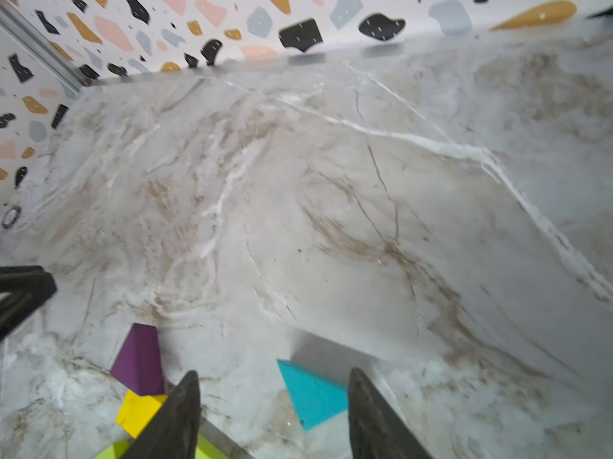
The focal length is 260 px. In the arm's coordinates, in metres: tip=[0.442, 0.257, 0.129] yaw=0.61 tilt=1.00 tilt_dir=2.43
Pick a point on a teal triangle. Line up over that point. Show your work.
Teal triangle: pixel (317, 396)
Spot straight below the gripper: (323, 385)
Offset right in the image: about -0.005 m
Offset up in the image: about -0.005 m
Image right, in the arm's axes = (cos(yaw), sin(yaw)) = (cos(0.61), sin(0.61)) = (0.820, 0.573)
Image up, in the arm's axes = (-sin(yaw), cos(yaw)) = (-0.573, 0.820)
Move = offset right * image right + offset up * image up = -0.005 * (0.820, 0.573) + (-0.005) * (-0.573, 0.820) = (-0.001, -0.007) m
Goal = tip + move = (0.442, 0.257) + (-0.001, -0.007) = (0.441, 0.250) m
Length of the move = sqrt((-0.001)^2 + (-0.007)^2) = 0.007 m
Lined up before the move (within 0.02 m)? 0.007 < 0.02, so yes
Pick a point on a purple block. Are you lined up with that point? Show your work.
Purple block: pixel (136, 368)
Spot straight below the gripper: (323, 385)
Offset right in the image: about -0.153 m
Offset up in the image: about 0.010 m
Image right, in the arm's axes = (cos(yaw), sin(yaw)) = (cos(0.61), sin(0.61)) = (0.820, 0.573)
Image up, in the arm's axes = (-sin(yaw), cos(yaw)) = (-0.573, 0.820)
Move = offset right * image right + offset up * image up = -0.153 * (0.820, 0.573) + 0.010 * (-0.573, 0.820) = (-0.131, -0.079) m
Goal = tip + move = (0.442, 0.257) + (-0.131, -0.079) = (0.311, 0.178) m
Length of the move = sqrt((-0.131)^2 + (-0.079)^2) = 0.153 m
Lined up (within 0.02 m)? 0.153 >= 0.02, so no
